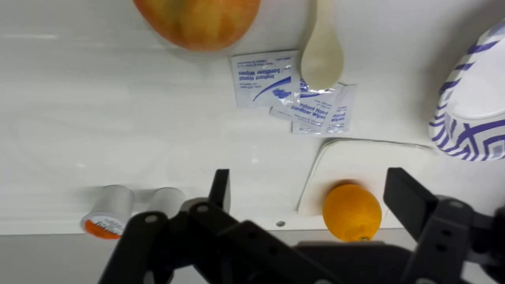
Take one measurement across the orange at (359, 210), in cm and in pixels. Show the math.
Actual size ≈ 6.3 cm
Opposite edges: (321, 210), (381, 210)
Size in pixels = 381 - 321 = 60 px
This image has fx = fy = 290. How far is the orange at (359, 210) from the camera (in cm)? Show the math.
Distance = focal length · actual size / size in pixels = 290 · 6.3 / 60 = 30.4 cm
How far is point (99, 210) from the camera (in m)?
0.294
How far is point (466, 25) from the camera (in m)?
0.230
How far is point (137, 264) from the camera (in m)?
0.085
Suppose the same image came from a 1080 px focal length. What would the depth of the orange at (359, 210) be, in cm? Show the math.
Distance = focal length · actual size / size in pixels = 1080 · 6.3 / 60 = 113.4 cm
